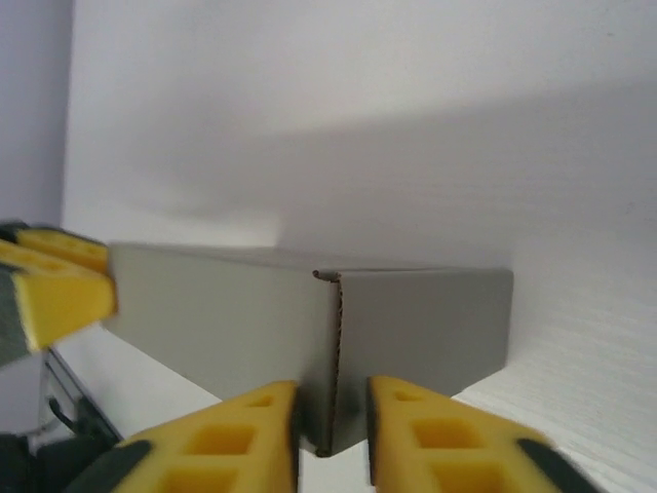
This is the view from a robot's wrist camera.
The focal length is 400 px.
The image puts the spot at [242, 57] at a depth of 11.5 inches.
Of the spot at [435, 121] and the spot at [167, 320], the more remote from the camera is the spot at [435, 121].
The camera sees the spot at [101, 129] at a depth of 19.9 inches.
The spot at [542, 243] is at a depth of 6.0 inches.
